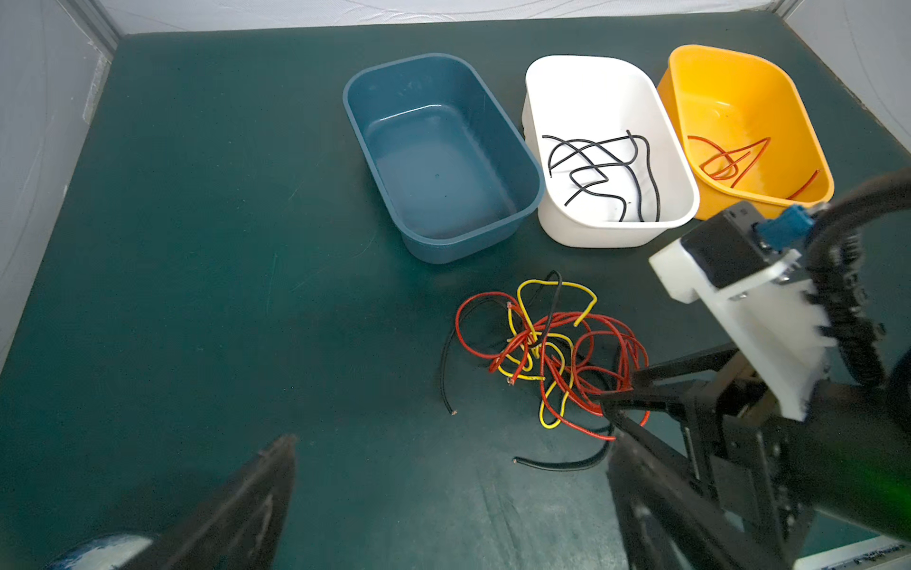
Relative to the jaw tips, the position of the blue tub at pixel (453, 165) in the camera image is higher.
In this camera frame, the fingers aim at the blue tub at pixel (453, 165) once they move up.
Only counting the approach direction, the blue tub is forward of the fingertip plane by 362 millimetres.
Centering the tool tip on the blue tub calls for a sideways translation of 11 millimetres to the right.
